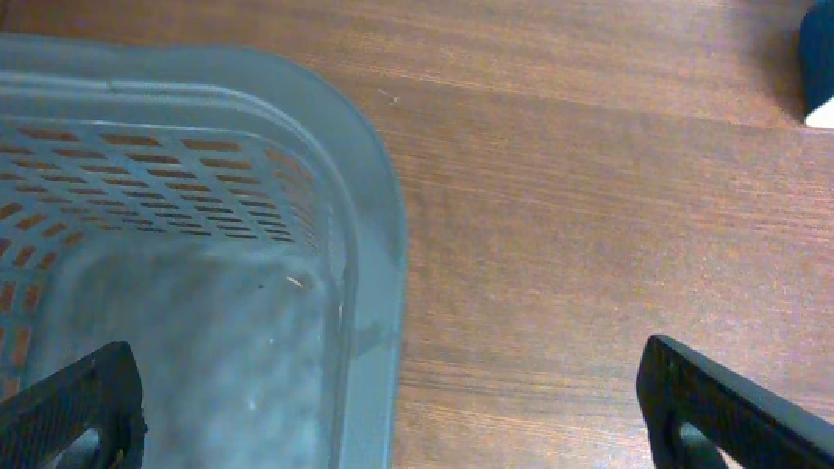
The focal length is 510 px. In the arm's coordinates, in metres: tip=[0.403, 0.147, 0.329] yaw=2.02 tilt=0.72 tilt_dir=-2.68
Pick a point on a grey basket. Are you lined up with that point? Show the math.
Grey basket: at (344, 219)
Going straight down, the gripper lands at: (389, 352)
Offset right in the picture ≈ -0.016 m
Offset up in the picture ≈ 0.042 m
Picture right, in the arm's axes = (cos(yaw), sin(yaw)) = (cos(2.02), sin(2.02)) = (-0.434, 0.901)
Picture up, in the arm's axes = (-sin(yaw), cos(yaw)) = (-0.901, -0.434)
Move = offset right × picture right + offset up × picture up = -0.016 × (-0.434, 0.901) + 0.042 × (-0.901, -0.434) = (-0.031, -0.033) m
New position = tip + move = (0.403, 0.147) + (-0.031, -0.033) = (0.372, 0.114) m
Distance to move = √((-0.031)² + (-0.033)²) = 0.045 m
Lined up (within 0.02 m)? 0.045 ≥ 0.02, so no
